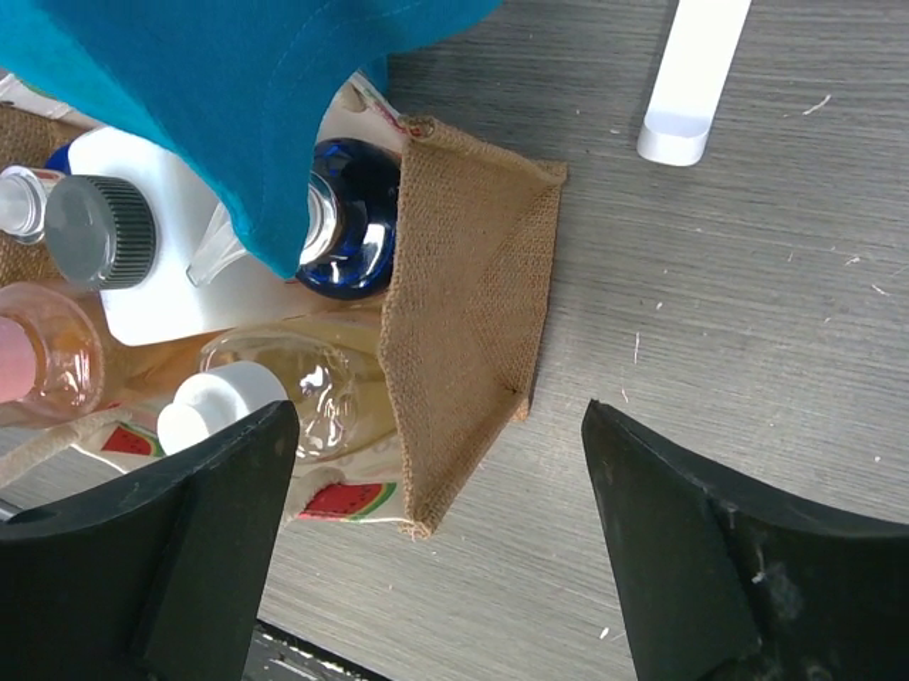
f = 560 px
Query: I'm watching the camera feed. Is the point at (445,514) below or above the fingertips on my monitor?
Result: Below.
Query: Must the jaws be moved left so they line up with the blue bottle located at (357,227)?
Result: Yep.
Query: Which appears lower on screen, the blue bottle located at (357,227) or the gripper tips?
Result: The gripper tips.
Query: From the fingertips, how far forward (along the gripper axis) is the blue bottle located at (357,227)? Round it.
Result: 6 centimetres.
